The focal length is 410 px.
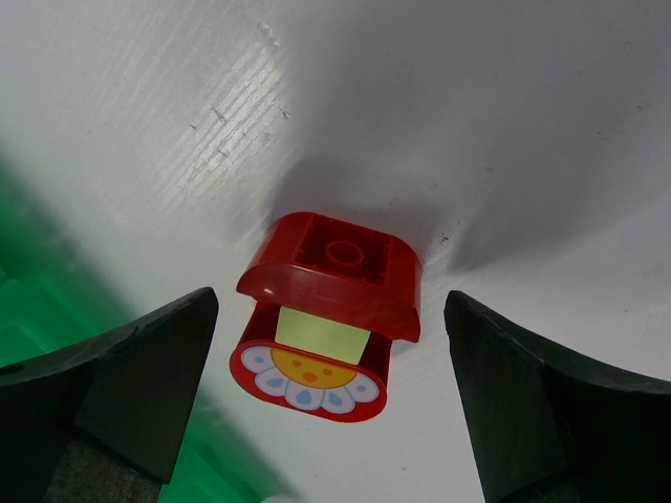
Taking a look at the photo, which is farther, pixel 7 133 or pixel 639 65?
pixel 7 133

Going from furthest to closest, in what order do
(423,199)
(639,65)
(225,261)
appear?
(225,261), (423,199), (639,65)

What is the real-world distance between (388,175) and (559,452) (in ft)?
0.316

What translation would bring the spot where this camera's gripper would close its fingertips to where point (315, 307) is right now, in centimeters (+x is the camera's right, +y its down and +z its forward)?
(-0.4, 0.0, -1.6)

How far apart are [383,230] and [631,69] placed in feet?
0.290

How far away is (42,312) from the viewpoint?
17.0cm

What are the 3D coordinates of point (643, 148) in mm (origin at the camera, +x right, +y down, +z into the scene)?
(91, -31, 124)

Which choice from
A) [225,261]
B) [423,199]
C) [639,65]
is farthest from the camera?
[225,261]

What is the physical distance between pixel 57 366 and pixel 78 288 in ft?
0.461

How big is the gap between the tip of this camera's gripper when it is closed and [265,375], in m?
0.042

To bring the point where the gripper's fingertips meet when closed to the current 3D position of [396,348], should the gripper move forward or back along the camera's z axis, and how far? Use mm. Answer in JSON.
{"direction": "forward", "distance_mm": 40}

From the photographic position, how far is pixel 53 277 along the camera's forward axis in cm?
19.5

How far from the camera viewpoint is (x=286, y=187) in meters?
0.151

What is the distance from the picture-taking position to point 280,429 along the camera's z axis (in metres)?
0.242

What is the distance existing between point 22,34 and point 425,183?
14.2 cm

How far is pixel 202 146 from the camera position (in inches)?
5.77

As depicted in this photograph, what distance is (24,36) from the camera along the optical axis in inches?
5.29

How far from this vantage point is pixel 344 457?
0.249m

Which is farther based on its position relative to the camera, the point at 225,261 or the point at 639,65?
the point at 225,261

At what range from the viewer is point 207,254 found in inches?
6.87

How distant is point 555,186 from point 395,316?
0.223 feet

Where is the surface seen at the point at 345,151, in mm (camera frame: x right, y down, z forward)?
(1, -33, 139)

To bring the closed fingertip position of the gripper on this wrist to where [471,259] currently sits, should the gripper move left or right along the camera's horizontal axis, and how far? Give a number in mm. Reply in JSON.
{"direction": "right", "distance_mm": 54}

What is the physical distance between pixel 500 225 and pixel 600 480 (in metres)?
0.095

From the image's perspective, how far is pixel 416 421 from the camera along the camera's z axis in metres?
0.218

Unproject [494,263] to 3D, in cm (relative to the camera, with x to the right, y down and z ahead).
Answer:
(5.7, 0.5, 15.5)

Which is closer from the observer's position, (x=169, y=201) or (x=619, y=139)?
(x=619, y=139)
